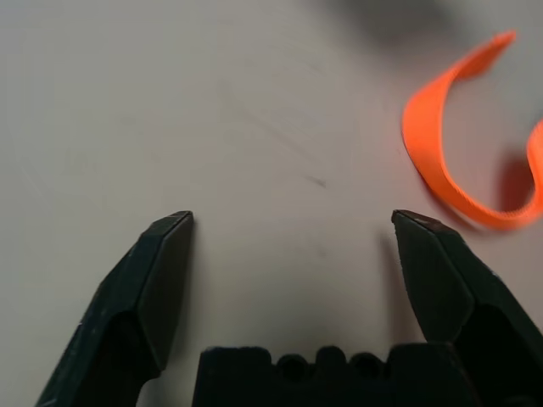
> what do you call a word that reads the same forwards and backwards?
It's called a palindrome.
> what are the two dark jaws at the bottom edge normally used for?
gripping and holding objects
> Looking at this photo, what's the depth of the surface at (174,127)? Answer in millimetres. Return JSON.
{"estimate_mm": 142}
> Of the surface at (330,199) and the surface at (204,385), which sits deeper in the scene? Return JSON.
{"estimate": "surface at (330,199)"}
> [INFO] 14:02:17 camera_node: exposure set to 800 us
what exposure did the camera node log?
The camera node logged an exposure of 800 us.
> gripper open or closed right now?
The gripper is open.
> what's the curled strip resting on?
a pale, plain surface
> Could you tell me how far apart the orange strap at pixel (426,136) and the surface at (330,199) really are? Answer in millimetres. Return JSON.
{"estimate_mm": 61}
